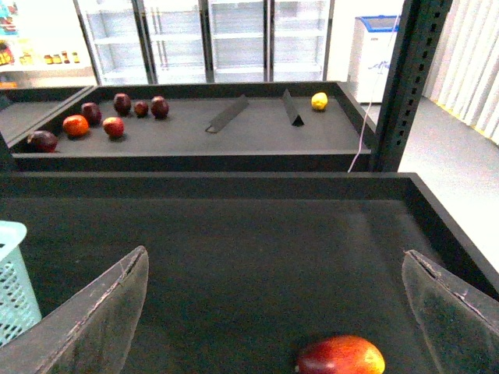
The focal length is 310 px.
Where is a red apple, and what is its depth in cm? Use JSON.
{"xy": [113, 125], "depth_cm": 105.3}
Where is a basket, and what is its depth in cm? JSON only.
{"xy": [19, 311], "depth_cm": 46.3}
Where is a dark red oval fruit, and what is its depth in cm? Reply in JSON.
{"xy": [42, 140], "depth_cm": 94.6}
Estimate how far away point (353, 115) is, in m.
1.139
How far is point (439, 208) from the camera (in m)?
0.647
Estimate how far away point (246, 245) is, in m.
0.645
